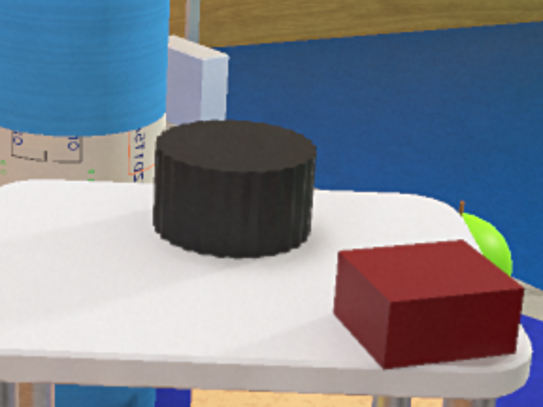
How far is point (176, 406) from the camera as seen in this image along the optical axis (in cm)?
62.3

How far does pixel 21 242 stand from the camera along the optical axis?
0.31m

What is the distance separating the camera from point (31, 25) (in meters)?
0.51

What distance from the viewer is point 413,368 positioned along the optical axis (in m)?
0.27
